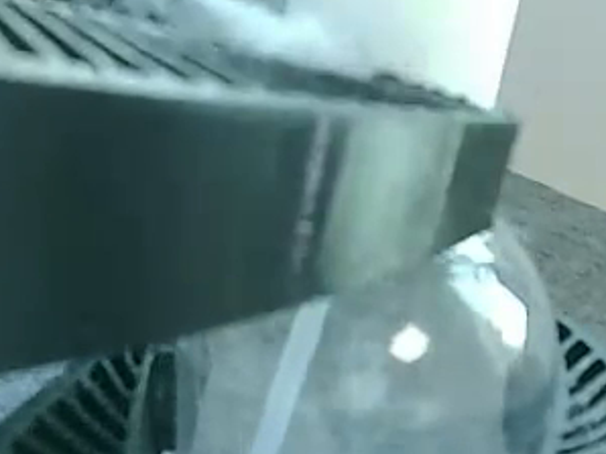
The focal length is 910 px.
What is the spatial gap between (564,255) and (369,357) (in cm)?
34.6

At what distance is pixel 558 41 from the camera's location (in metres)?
0.452

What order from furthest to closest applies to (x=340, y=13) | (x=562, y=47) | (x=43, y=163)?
(x=562, y=47) → (x=340, y=13) → (x=43, y=163)

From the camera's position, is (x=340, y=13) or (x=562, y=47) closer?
(x=340, y=13)

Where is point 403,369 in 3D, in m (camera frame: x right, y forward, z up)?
(0.011, 0.100, -0.015)

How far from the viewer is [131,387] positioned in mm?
107

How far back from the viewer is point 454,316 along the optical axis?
0.337 feet

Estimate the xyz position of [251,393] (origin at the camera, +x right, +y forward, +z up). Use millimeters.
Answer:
(-6, 104, -19)

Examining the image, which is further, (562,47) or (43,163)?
(562,47)

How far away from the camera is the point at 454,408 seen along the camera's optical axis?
0.332ft

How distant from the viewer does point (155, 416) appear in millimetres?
109

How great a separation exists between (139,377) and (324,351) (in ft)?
0.076

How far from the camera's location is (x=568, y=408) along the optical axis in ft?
0.347

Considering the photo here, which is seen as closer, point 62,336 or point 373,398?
point 62,336

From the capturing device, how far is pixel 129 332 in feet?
0.201

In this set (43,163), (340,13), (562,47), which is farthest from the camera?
(562,47)

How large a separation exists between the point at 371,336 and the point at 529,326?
0.021 metres

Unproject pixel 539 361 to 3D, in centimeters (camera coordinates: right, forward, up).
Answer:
(2.7, 10.8, -1.5)

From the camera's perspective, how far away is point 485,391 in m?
0.103

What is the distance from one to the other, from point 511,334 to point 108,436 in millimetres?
46

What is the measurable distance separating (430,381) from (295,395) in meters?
0.015

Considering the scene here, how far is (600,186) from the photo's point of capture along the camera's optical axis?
469 millimetres
